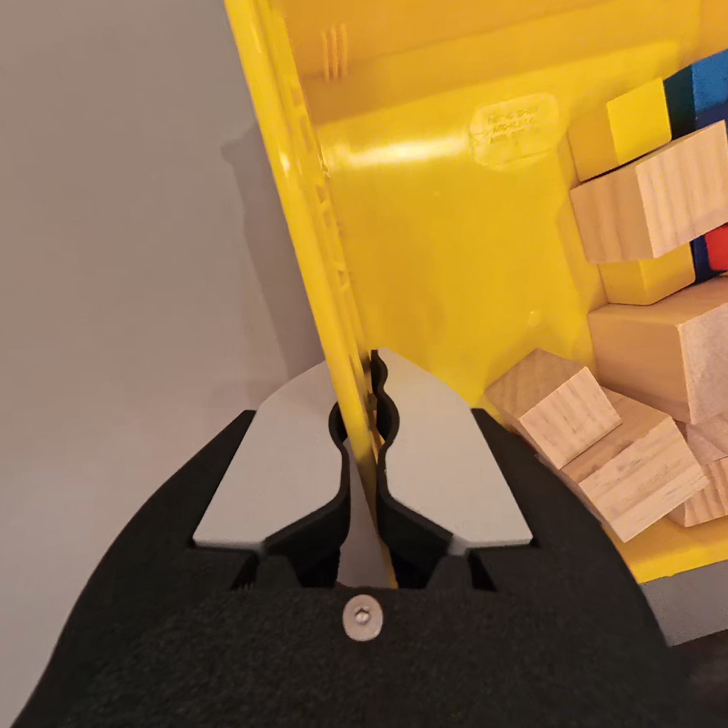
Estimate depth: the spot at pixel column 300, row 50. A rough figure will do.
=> Approx. 5 inches
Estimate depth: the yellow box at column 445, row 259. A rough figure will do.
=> Approx. 7 inches
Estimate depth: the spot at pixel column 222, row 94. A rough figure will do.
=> Approx. 6 inches
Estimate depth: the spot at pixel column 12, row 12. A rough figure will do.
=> Approx. 6 inches
